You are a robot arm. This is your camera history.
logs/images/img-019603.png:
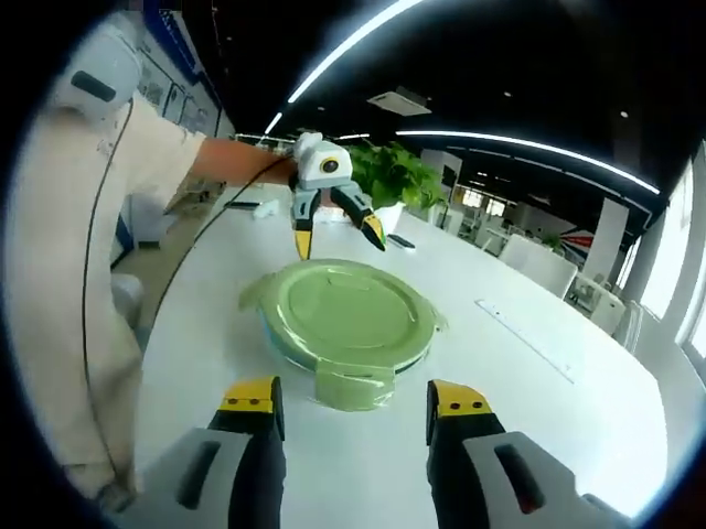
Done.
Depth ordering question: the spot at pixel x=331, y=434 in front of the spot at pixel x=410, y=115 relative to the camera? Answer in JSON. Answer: {"result": true}
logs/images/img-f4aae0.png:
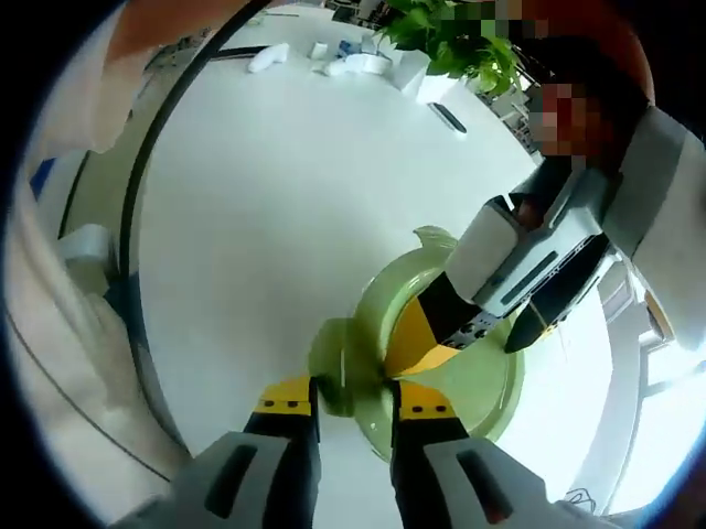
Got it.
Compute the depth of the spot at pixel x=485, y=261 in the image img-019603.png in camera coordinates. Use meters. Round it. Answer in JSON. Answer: {"result_m": 0.9}
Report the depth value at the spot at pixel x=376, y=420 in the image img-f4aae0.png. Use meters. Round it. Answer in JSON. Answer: {"result_m": 0.1}
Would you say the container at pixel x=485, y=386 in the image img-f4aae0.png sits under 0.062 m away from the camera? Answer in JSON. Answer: {"result": false}
